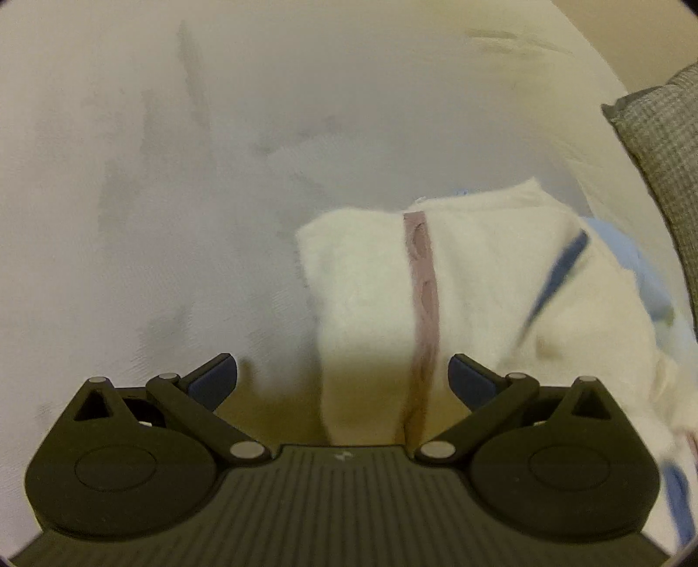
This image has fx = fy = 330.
Can you tell how far the surface at <365, 181> is from the camera? Round it.

20 cm

How far from the camera would you say the surface at <397, 124> is? Round it.

22 cm

the depth at the fluffy white sweater seen at <441, 279>? Round it.

17 cm

Does the bed seen at <152, 174> fall at a range of less than 28 cm from the camera? True or false?

true

For this image, determine the depth of the surface at <181, 315>. Round it.

15 cm

Depth estimate for the surface at <537, 196>, please. Round it.

18 cm

